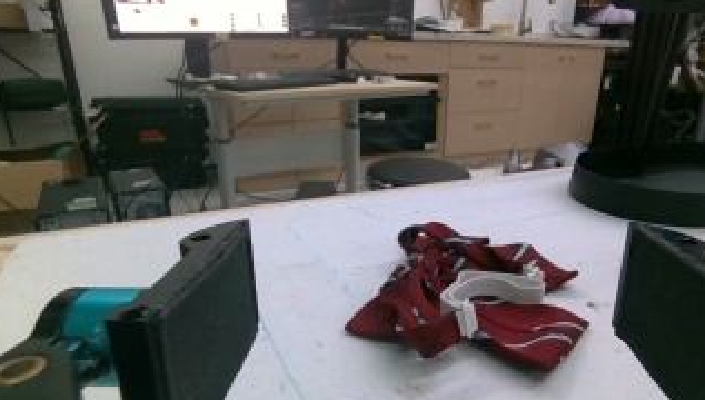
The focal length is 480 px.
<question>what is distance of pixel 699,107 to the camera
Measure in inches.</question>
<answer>approximately 129.5 inches</answer>
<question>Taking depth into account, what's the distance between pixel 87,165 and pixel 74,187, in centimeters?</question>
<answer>approximately 110.2 centimeters</answer>
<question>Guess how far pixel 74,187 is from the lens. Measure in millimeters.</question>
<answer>approximately 1492 millimeters</answer>
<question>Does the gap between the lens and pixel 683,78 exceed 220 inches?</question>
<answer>no</answer>
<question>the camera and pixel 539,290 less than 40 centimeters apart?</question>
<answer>yes</answer>
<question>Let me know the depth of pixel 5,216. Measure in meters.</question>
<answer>approximately 2.086 meters</answer>
